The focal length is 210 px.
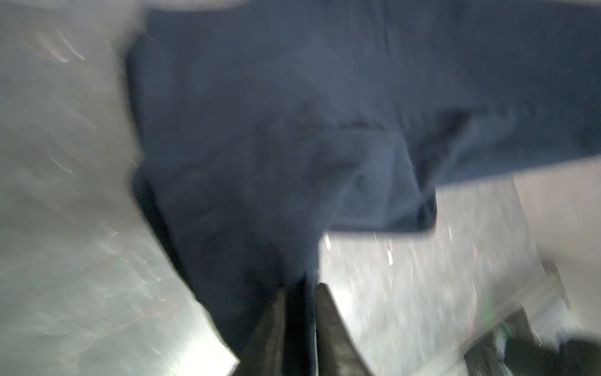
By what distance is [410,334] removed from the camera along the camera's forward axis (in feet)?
1.011

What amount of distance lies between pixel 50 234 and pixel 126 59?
0.172 metres

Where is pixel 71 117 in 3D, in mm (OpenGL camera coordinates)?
(-214, 56, -197)

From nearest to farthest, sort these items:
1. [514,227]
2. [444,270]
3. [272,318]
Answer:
[272,318], [444,270], [514,227]

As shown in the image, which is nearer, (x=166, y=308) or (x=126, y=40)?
(x=166, y=308)

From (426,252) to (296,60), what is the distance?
341 millimetres

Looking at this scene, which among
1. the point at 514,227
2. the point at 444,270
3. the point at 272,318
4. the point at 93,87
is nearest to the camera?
the point at 272,318

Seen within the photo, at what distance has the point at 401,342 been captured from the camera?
299mm

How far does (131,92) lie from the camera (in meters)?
0.217

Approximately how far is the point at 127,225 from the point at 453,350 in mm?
482

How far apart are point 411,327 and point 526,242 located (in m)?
0.417

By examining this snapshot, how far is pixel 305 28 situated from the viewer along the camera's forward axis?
0.242 meters

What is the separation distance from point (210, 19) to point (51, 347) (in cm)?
31.2

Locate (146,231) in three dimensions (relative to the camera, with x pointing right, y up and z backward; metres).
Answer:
(-0.148, -0.045, -0.203)

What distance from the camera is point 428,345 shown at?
317 mm

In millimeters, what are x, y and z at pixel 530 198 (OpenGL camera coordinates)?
(581, -39, -529)

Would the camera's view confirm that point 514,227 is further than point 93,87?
Yes

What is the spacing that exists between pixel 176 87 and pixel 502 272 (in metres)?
0.643

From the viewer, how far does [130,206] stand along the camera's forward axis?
0.663 ft

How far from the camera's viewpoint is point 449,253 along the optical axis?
377 millimetres

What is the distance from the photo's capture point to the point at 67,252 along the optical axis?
7.03 inches

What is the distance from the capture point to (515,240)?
47.7cm

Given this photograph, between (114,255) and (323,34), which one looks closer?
(114,255)
